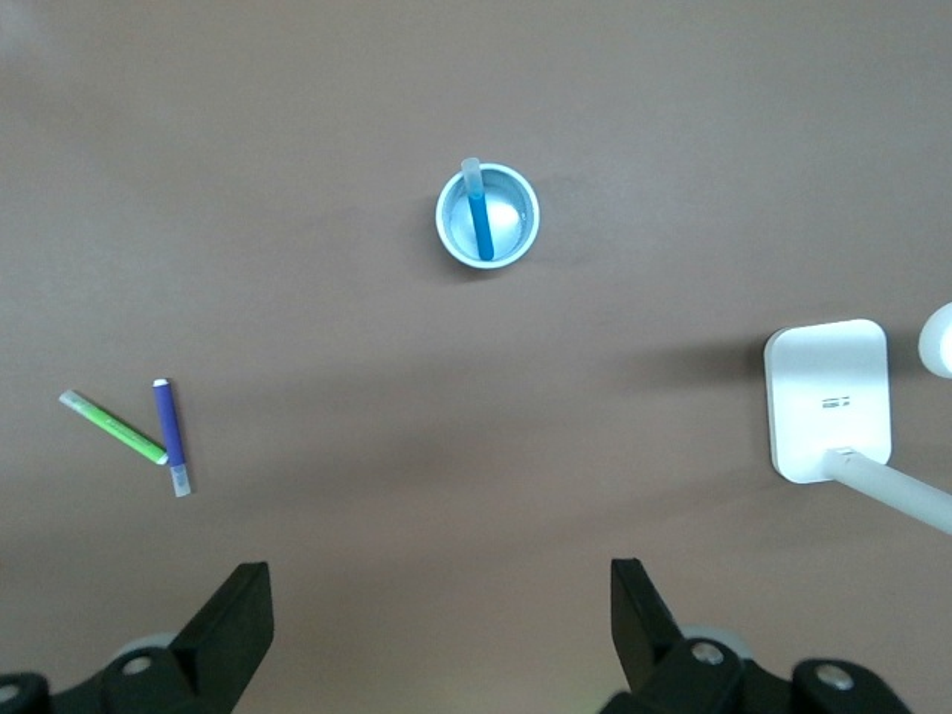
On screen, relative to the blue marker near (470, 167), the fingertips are lower.
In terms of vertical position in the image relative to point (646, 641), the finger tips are further up.
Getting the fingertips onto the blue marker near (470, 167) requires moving 0.7cm to the right, 18.3cm up and 34.6cm forward.
